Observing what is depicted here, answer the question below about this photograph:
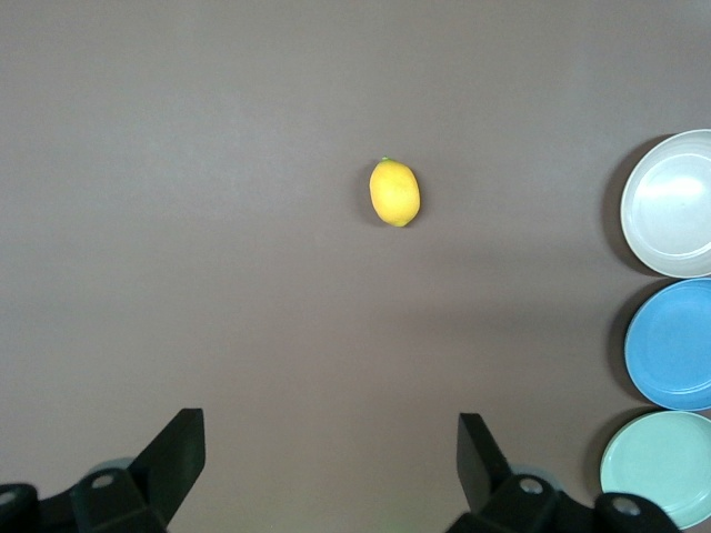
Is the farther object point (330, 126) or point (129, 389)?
point (129, 389)

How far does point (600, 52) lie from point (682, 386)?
0.491 metres

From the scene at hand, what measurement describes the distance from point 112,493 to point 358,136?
55.1cm

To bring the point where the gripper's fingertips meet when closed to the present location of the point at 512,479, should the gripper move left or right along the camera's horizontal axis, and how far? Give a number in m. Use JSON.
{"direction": "right", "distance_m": 0.049}

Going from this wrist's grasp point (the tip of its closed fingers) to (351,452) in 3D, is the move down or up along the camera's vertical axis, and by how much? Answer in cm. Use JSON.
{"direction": "down", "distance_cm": 21.9}

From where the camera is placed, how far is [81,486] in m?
0.102

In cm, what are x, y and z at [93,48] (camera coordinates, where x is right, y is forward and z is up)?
(-36.0, 57.9, 30.3)

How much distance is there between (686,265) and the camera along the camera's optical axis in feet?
1.968

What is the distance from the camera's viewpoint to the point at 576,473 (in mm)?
665

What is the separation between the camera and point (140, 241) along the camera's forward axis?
0.619 metres

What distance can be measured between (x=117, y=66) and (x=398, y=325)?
1.746ft

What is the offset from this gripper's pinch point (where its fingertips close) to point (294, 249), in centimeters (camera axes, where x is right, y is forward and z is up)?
(-8.1, 45.4, 9.4)

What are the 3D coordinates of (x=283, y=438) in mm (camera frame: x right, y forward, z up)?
(-116, 664, -258)

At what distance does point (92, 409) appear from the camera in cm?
66.1

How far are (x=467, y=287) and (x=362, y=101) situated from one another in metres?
0.299

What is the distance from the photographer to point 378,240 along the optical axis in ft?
2.019

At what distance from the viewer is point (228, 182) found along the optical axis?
0.605 meters

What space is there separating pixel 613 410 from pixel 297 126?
629 mm

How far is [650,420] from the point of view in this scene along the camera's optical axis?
0.635 meters

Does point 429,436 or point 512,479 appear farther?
point 429,436

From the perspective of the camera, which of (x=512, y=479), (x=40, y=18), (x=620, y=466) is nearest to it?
(x=512, y=479)

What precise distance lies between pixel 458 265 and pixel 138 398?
1.719 feet

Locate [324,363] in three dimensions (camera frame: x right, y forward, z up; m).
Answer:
(-0.051, 0.644, -0.138)

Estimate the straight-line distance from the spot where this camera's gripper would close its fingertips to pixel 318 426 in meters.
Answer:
0.529

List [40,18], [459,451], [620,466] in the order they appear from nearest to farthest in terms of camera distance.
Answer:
1. [459,451]
2. [40,18]
3. [620,466]

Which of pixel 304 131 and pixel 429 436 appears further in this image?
pixel 429 436

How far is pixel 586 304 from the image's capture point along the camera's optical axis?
0.625 metres
